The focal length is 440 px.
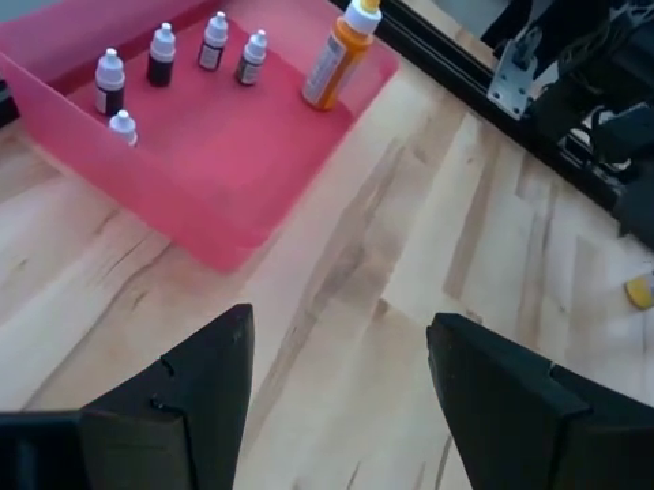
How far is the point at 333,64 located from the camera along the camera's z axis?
37.4 centimetres

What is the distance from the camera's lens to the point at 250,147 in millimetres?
354

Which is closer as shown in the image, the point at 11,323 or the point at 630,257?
the point at 11,323

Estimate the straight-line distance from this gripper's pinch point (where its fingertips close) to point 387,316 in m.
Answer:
0.227

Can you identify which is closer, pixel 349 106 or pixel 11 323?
pixel 11 323

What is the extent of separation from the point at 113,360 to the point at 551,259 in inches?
16.27

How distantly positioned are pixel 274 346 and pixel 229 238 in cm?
7.7

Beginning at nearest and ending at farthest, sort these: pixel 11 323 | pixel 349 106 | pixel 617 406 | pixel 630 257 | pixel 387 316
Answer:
pixel 617 406 < pixel 11 323 < pixel 387 316 < pixel 349 106 < pixel 630 257

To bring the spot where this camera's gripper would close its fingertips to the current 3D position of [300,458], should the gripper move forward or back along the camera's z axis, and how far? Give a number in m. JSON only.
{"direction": "forward", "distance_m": 0.142}

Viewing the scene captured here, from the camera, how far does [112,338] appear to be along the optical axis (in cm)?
23.8

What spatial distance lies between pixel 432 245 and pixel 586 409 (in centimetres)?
33.4

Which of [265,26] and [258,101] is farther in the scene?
[265,26]

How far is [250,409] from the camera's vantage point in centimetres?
25.3

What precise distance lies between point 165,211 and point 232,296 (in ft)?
0.222

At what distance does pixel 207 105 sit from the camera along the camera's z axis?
35.6 centimetres

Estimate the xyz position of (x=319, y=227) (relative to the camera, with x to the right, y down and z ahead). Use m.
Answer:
(-0.006, -0.013, 0.345)

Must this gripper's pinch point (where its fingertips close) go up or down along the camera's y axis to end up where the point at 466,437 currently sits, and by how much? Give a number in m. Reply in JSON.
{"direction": "down", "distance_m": 0.018}

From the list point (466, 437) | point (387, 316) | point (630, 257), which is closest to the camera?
point (466, 437)

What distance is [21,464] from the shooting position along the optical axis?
0.034 metres

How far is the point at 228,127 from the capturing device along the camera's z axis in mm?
355

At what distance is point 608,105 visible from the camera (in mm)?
493

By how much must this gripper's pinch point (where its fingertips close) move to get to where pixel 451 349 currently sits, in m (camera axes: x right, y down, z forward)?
(0.021, 0.002, -0.017)

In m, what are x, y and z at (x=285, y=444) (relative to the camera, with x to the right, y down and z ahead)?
(-0.024, 0.115, 0.252)

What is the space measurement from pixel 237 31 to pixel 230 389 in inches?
16.38

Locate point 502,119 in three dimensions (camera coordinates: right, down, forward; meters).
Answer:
(0.210, -0.152, 0.541)

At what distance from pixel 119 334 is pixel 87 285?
1.37 inches

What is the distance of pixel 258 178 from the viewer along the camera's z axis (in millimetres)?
342
